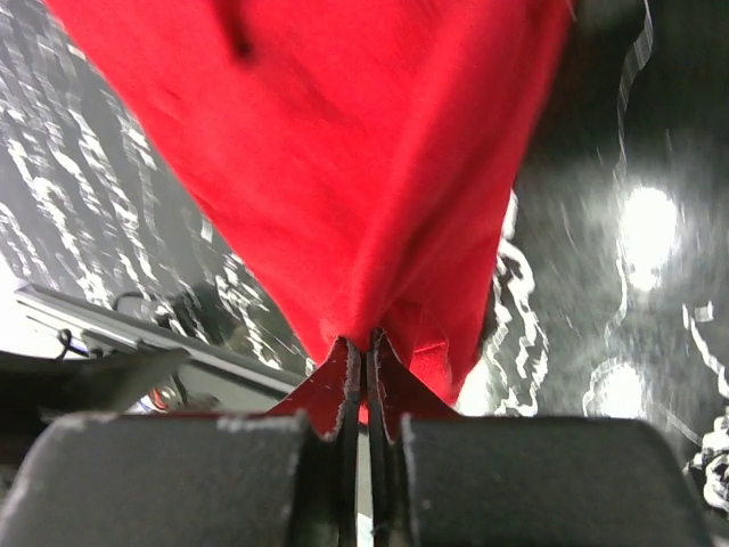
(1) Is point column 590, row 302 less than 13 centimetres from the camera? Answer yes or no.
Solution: no
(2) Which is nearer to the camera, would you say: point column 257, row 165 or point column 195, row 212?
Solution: point column 257, row 165
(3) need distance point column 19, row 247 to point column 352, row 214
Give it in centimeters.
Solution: about 56.4 centimetres
